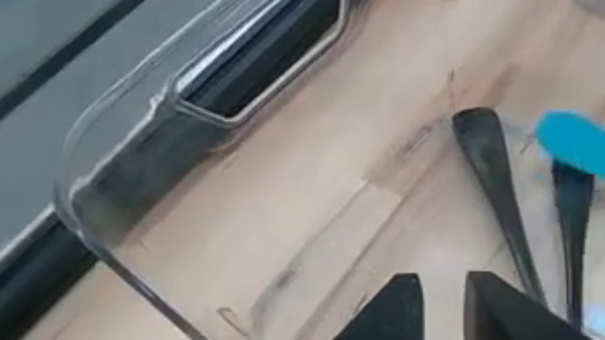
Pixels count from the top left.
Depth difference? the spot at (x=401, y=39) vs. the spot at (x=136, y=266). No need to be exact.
around 5 cm

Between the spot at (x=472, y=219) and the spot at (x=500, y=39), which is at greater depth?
the spot at (x=500, y=39)

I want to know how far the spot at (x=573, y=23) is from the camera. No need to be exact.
around 30 cm

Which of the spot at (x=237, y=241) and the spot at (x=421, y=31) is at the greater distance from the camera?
the spot at (x=421, y=31)

